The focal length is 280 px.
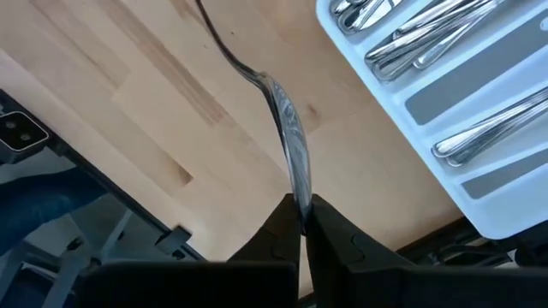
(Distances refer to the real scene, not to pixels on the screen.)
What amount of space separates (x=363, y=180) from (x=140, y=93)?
0.270 meters

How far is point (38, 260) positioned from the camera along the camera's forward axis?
98.3 cm

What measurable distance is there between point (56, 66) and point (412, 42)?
365 millimetres

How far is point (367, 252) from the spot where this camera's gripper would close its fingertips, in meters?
0.049

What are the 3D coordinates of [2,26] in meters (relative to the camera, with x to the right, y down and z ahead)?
(-0.283, -0.134, 0.286)

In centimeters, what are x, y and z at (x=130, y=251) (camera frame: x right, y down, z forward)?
(-76.9, 51.5, 145.9)

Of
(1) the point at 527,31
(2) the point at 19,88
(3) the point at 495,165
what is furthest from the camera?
(2) the point at 19,88

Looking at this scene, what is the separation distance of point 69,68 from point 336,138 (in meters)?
0.301

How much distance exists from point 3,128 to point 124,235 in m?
1.400

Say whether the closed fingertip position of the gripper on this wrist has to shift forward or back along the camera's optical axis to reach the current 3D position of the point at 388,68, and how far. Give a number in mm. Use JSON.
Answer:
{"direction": "forward", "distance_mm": 150}

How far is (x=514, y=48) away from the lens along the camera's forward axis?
0.250 m

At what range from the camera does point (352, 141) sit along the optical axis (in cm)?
30.4

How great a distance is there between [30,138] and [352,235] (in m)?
0.381

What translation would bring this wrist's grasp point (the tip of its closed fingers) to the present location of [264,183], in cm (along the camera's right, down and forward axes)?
(-2.4, 1.6, 22.9)

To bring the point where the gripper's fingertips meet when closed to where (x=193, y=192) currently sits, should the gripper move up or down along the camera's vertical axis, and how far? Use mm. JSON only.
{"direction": "down", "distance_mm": 29}

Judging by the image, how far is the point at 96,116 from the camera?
32.1cm

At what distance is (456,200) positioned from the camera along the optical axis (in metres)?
0.272

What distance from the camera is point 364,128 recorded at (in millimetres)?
296

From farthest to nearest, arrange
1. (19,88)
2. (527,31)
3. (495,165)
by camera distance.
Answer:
(19,88) → (495,165) → (527,31)

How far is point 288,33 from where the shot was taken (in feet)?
0.863

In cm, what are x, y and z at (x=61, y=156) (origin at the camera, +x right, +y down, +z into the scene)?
(-27.5, 0.2, 35.1)

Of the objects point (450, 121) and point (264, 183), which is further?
point (264, 183)

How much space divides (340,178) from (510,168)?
0.181m

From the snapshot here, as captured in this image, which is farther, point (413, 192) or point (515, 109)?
point (413, 192)

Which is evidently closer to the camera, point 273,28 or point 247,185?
point 273,28

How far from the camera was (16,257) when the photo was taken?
954 mm

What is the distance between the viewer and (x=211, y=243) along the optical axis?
0.389 m
